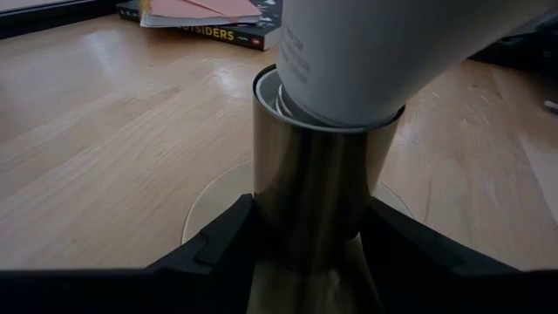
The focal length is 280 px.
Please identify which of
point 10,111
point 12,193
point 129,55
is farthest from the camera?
point 129,55

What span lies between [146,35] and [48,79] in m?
0.13

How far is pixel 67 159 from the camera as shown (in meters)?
0.16

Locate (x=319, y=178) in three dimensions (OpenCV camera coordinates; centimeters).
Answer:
(1.0, 0.5, 7.2)

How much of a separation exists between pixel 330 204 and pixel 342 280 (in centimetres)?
4.3

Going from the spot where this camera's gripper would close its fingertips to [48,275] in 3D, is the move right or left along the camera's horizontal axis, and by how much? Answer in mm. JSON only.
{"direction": "left", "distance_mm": 39}

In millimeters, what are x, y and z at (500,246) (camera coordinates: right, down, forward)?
(105, 42, 134)

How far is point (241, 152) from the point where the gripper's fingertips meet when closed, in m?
0.08

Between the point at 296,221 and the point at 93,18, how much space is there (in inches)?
16.55

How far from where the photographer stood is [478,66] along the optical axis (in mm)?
325

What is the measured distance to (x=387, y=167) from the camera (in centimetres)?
17.4

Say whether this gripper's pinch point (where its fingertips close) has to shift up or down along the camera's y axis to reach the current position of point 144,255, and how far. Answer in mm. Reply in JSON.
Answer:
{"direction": "down", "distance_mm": 22}

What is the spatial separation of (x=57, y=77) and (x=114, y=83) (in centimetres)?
4.9

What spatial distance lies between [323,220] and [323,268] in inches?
1.14

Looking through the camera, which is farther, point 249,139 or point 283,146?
point 249,139

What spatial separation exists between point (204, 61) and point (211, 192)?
0.601ft

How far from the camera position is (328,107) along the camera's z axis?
0.206 ft

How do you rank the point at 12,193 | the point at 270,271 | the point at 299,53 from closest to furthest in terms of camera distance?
the point at 299,53 < the point at 270,271 < the point at 12,193

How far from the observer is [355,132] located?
64 mm

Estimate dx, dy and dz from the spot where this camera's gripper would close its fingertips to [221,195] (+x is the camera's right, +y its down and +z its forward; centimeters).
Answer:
(-3.9, -0.1, 3.0)

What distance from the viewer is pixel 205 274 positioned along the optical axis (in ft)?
0.17

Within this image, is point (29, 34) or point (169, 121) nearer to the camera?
point (169, 121)

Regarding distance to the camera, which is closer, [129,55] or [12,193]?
[12,193]

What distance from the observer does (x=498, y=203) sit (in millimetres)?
156

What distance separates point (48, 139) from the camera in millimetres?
172

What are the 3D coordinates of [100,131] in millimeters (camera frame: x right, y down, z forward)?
(-118, -18, 183)

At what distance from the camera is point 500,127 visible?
0.723ft
